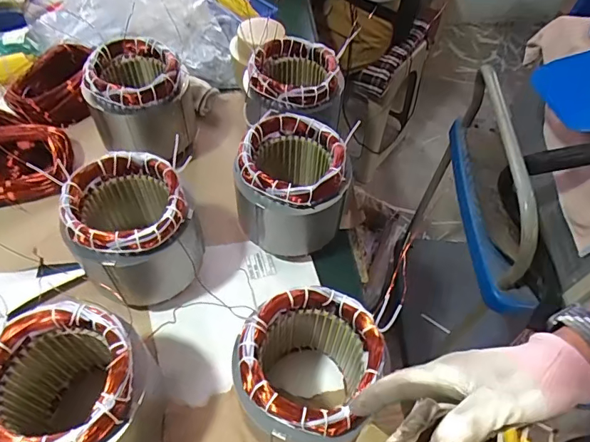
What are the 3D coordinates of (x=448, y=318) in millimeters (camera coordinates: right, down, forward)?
(453, 287, 1319)

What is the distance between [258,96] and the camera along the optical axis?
681 millimetres

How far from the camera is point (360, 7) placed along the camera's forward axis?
143.4cm

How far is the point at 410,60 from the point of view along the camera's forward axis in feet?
5.68

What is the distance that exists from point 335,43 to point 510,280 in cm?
103.6

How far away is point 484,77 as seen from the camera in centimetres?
93.0

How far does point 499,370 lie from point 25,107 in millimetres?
848

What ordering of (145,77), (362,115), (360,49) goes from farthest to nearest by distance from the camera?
1. (362,115)
2. (360,49)
3. (145,77)

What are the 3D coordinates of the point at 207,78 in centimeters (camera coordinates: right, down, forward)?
(-17.9, -29.2, 91.5)

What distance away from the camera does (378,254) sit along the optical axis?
140.9cm

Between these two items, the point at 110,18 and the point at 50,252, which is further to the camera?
the point at 110,18

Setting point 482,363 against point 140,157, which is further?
point 140,157

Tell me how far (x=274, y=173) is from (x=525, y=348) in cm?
42.5

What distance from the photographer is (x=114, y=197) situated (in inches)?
23.40

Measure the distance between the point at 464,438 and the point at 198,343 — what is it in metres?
0.38

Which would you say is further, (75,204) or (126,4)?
(126,4)

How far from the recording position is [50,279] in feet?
2.03

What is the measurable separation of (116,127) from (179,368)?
14.53 inches

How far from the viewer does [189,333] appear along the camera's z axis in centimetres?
60.1

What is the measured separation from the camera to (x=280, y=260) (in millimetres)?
671

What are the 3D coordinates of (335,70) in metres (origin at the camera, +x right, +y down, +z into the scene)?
(0.062, -0.232, 0.689)

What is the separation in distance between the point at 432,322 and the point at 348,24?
0.99m

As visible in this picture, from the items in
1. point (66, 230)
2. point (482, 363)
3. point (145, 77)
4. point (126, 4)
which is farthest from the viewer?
point (126, 4)
